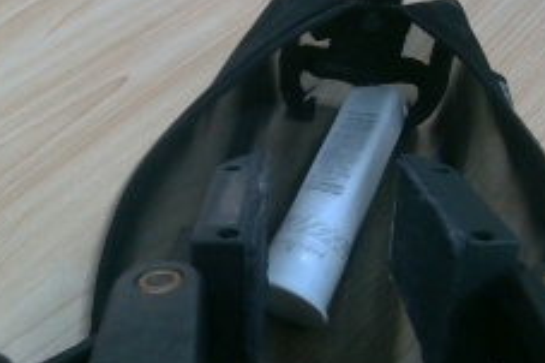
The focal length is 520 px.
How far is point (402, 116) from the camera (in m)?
0.195
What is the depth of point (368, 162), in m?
0.179
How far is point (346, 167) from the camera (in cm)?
17.6
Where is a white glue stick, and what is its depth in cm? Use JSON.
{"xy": [310, 248], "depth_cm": 16.0}
